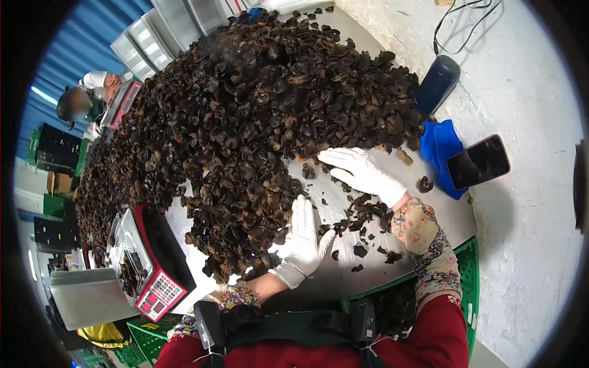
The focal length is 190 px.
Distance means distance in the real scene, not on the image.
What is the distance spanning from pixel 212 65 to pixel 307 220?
39.7cm

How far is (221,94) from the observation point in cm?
36.2

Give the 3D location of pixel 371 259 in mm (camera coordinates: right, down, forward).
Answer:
(151, 154, 360)

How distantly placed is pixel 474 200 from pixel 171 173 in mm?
829

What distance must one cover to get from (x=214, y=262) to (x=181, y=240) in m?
0.154

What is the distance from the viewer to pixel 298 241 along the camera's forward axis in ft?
1.171

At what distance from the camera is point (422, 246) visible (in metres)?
0.273

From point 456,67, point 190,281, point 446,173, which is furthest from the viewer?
point 190,281

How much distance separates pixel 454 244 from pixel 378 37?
651 millimetres

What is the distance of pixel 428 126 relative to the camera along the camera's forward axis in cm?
34.2

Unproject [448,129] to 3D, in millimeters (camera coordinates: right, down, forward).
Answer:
(343, -132, 322)

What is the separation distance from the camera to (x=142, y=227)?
39.9 centimetres

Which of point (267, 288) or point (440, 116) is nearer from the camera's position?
point (267, 288)

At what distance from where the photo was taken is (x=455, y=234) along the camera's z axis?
0.326 meters

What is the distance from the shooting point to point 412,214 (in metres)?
0.295

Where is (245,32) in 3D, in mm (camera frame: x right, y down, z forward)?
(-186, -526, 458)

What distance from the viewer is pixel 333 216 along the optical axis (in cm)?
39.0

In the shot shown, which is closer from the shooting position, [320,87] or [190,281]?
[320,87]

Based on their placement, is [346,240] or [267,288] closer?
[267,288]

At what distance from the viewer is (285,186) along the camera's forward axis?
41.0 cm

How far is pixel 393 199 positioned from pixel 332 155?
153 millimetres

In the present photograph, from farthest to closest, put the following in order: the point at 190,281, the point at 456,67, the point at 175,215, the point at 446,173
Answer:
the point at 175,215
the point at 190,281
the point at 446,173
the point at 456,67

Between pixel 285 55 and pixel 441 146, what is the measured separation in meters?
0.412
